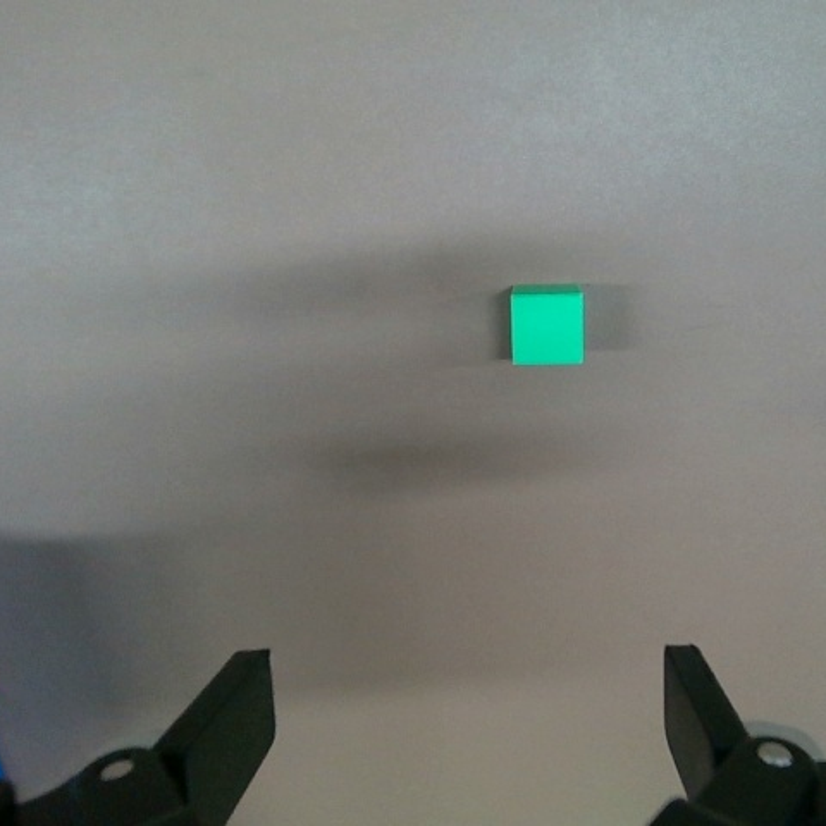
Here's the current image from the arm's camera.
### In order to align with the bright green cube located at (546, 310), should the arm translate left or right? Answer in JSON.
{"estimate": "right"}

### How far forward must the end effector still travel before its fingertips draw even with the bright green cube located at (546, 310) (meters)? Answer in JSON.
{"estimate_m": 0.176}

